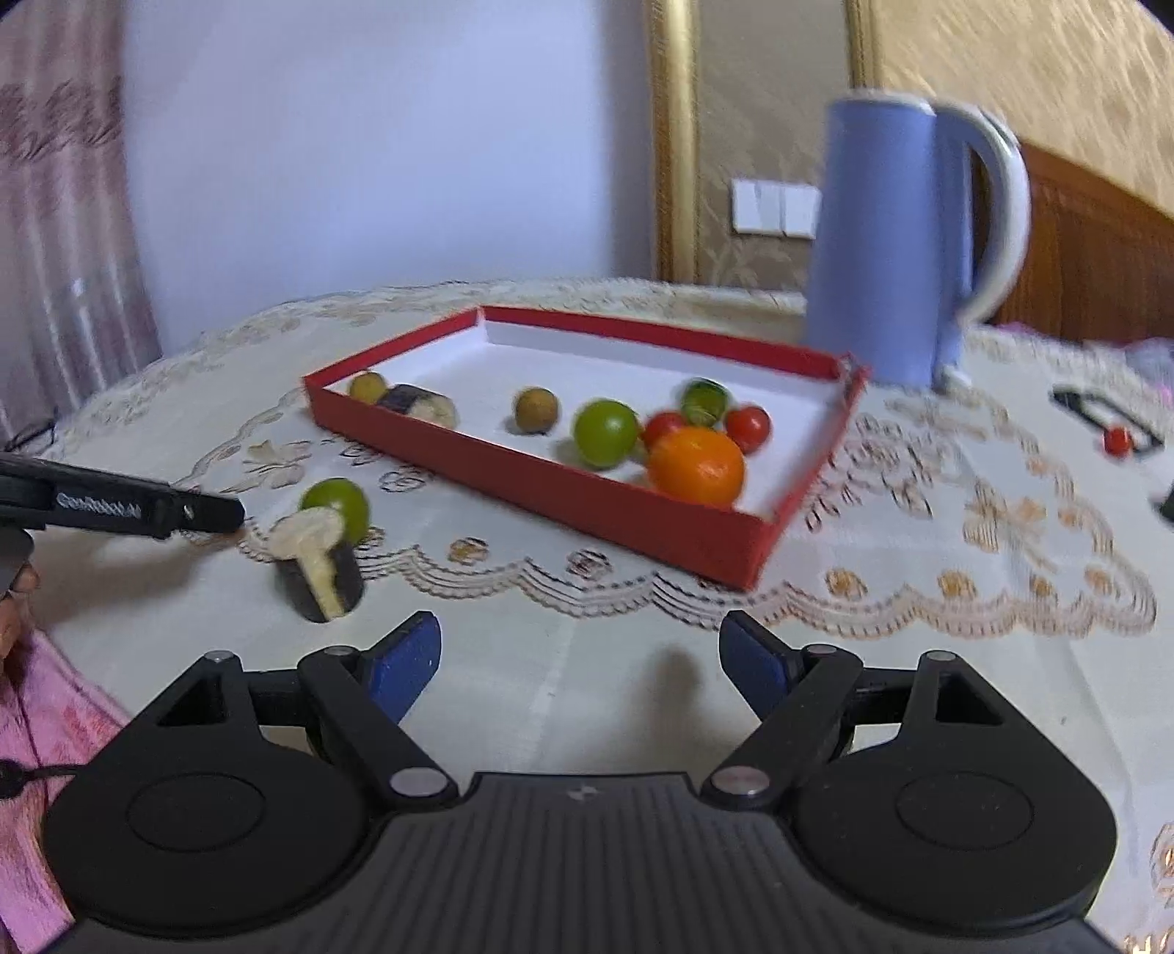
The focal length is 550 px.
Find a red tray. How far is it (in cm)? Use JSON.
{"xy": [478, 356], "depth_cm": 44.0}
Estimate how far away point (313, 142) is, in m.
0.846
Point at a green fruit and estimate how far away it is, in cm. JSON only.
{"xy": [605, 428], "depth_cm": 26.4}
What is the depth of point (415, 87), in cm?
79.6
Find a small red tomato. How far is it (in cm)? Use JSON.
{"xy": [748, 425], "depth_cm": 27.0}
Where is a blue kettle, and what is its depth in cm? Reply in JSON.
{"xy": [894, 282], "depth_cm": 33.6}
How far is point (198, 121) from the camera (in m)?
0.792
